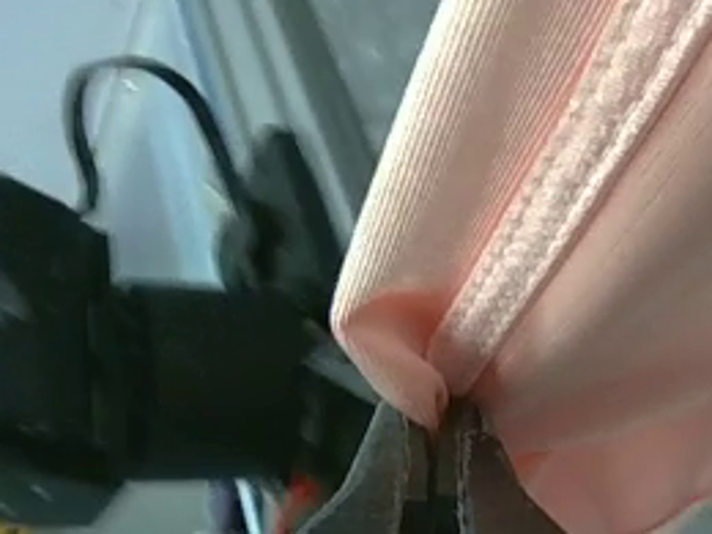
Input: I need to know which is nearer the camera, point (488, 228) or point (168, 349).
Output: point (488, 228)
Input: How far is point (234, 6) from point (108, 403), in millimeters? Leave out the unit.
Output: 234
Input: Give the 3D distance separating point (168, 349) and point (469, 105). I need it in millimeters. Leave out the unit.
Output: 215
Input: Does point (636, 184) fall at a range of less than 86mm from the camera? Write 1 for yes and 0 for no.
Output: 0
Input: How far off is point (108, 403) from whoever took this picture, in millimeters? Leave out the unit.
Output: 299
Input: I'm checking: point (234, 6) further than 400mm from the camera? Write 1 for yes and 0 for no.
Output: 1
